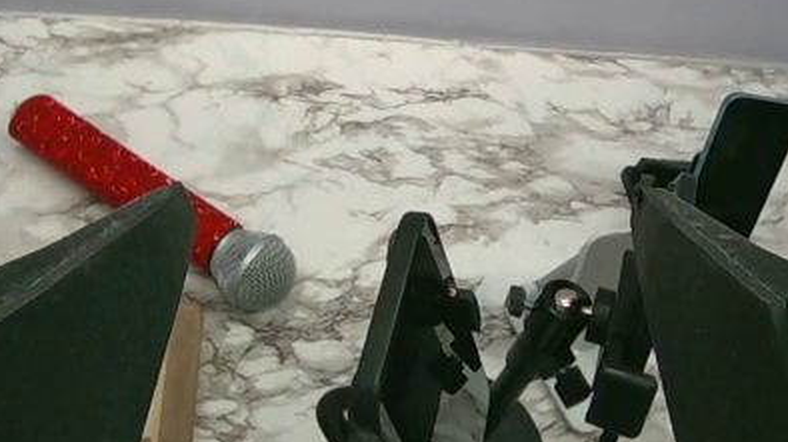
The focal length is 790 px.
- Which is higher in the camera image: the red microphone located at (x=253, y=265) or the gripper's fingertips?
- The gripper's fingertips.
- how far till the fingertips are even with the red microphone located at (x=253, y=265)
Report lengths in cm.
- 16.2 cm.
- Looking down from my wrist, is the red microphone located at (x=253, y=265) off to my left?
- Yes.
